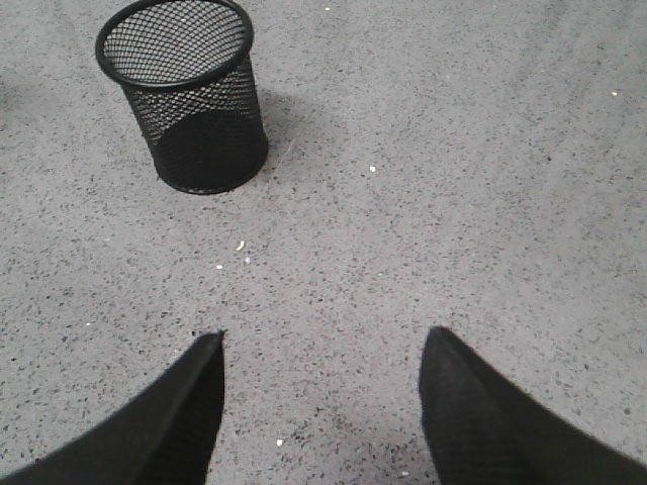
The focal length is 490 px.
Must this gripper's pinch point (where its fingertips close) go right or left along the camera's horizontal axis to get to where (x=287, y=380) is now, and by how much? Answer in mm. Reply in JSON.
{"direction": "left", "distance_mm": 22}

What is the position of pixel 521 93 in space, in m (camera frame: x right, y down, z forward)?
(0.152, -0.109, 0.391)

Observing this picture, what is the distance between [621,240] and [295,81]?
0.263 meters

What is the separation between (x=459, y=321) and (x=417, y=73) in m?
0.219

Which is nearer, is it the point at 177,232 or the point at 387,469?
the point at 387,469

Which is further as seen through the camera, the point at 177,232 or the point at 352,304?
the point at 177,232

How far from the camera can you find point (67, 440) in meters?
0.254

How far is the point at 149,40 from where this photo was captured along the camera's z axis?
1.039 feet

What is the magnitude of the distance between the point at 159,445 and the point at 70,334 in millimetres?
250

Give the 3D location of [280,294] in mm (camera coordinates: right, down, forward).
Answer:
(-28, 38, 297)

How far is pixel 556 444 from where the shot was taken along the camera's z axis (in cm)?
6.9

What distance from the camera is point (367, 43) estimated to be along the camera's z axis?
43.0 cm

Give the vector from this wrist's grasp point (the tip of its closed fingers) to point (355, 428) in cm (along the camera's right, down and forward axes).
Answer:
(1.4, 6.9, 13.7)

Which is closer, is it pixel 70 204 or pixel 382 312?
pixel 382 312

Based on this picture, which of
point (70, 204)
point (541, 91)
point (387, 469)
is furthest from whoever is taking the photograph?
point (541, 91)

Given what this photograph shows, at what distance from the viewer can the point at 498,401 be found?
0.081 m

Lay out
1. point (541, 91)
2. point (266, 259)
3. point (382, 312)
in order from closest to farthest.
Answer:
point (382, 312), point (266, 259), point (541, 91)

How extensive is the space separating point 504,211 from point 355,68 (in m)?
0.177

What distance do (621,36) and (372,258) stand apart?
1.026ft

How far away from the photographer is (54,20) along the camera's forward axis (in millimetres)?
458

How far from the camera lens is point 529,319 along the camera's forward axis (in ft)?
0.935

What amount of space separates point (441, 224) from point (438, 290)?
0.048 meters

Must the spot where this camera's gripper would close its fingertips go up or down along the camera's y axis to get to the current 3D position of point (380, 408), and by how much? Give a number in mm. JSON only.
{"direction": "down", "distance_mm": 61}

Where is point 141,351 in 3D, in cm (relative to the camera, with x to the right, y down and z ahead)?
(-10.5, 6.7, 27.9)

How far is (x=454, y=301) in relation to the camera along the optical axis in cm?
29.2

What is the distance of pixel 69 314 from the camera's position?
0.293 metres

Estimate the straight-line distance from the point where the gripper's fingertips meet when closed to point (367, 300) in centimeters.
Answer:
17.8
